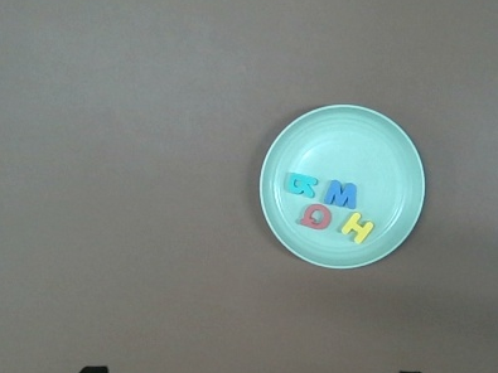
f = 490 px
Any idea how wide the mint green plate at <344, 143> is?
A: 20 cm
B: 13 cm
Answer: A
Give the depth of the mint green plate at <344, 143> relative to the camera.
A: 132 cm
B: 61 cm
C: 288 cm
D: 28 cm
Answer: B
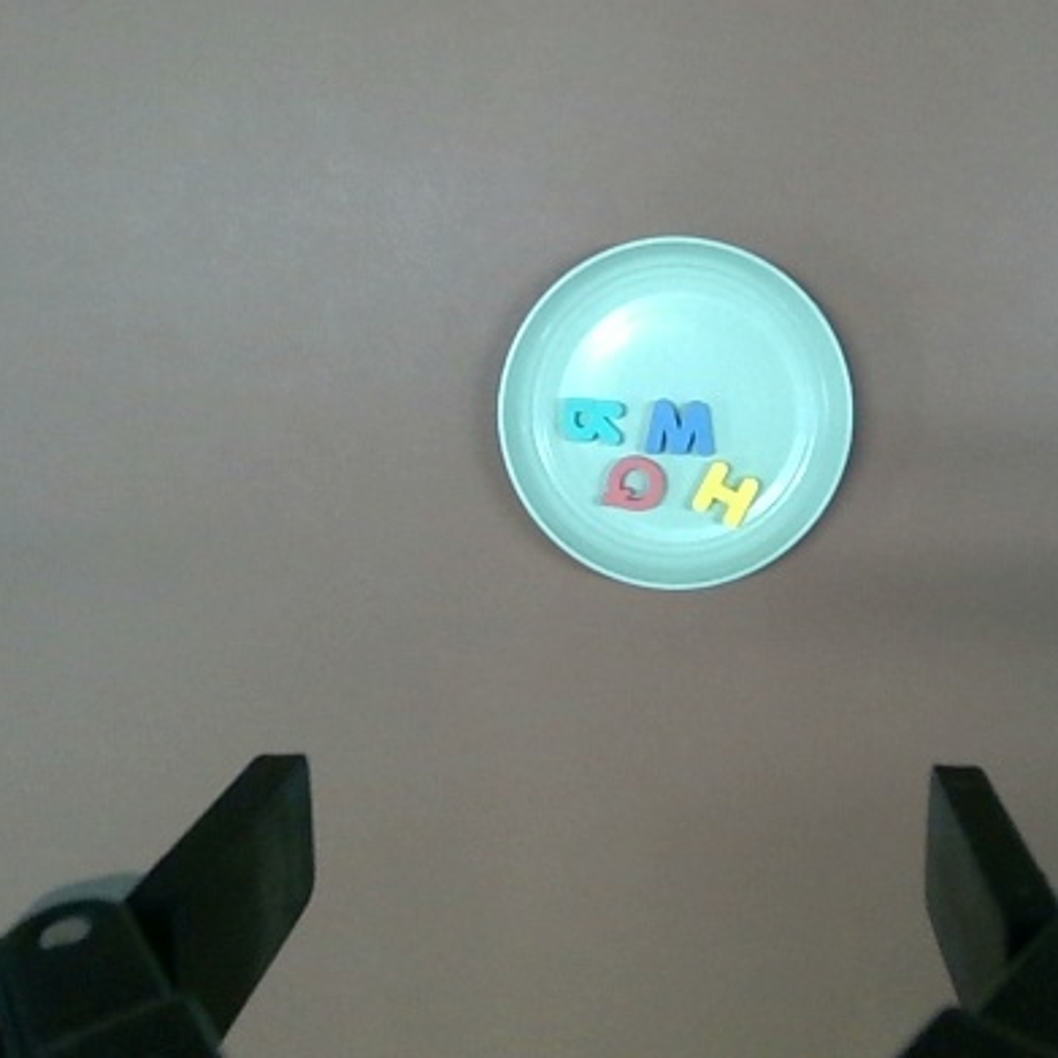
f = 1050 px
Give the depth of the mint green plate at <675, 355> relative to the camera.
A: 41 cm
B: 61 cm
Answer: B
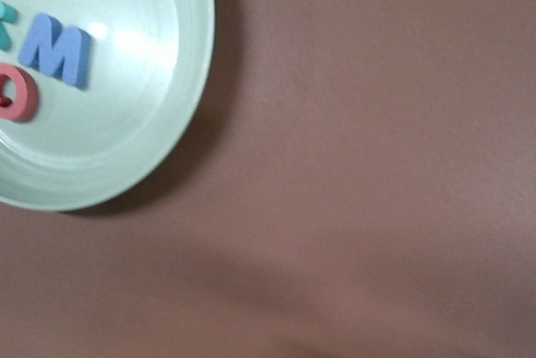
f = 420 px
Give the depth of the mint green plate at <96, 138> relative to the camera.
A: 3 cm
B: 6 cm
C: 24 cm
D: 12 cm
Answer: C
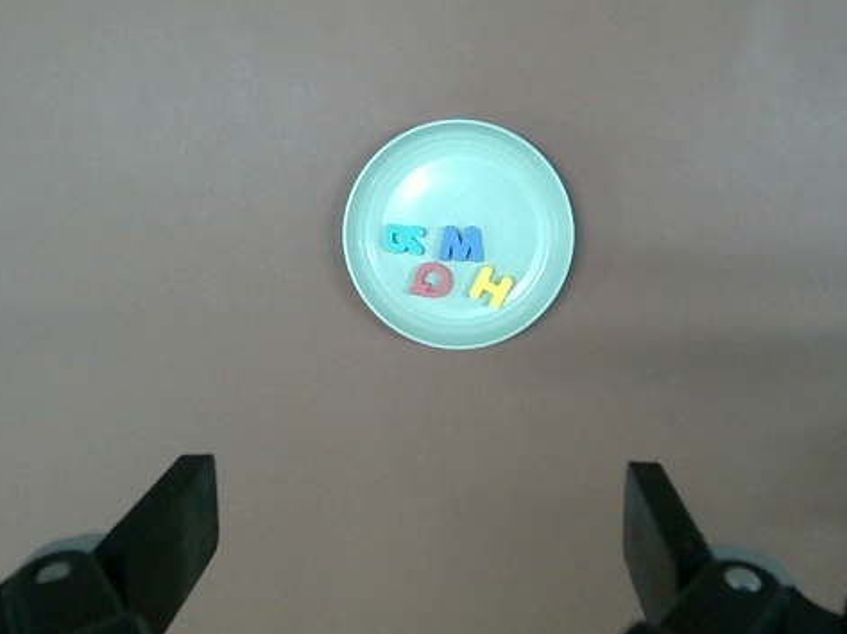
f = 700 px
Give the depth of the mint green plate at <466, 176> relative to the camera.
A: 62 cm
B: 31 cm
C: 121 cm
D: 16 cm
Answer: A
